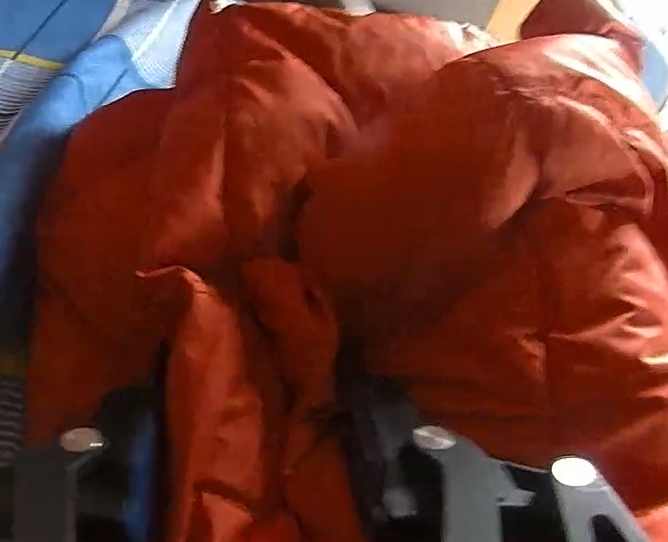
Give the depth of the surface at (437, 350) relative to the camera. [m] 0.106 meters
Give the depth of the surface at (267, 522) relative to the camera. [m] 0.083 meters
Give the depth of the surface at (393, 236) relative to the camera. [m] 0.101 meters
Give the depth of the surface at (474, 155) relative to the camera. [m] 0.095 meters
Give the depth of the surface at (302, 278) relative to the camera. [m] 0.106 meters
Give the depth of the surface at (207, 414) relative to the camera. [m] 0.086 meters
